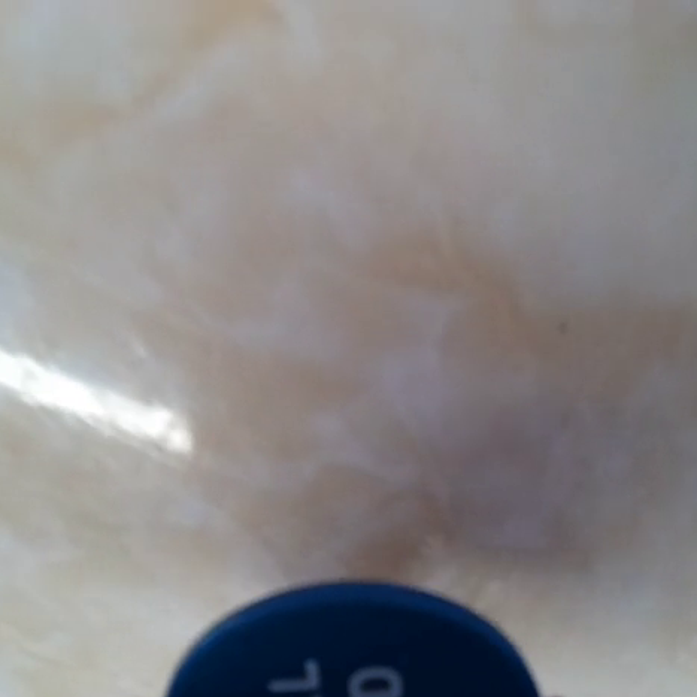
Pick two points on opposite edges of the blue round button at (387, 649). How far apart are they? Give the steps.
Physical span ≈ 3.7 cm
Endpoints: (191, 649), (515, 649)
Span in pixels = 515 - 191 = 324 px
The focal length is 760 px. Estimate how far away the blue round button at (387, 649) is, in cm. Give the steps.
Distance = focal length · physical span / span in pixels = 760 · 3.7 / 324 = 8.7 cm
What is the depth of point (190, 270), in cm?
11.5
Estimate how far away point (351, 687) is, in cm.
8.3
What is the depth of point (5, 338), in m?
0.12
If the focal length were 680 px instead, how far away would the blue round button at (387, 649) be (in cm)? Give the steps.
Distance = focal length · physical span / span in pixels = 680 · 3.7 / 324 = 7.8 cm
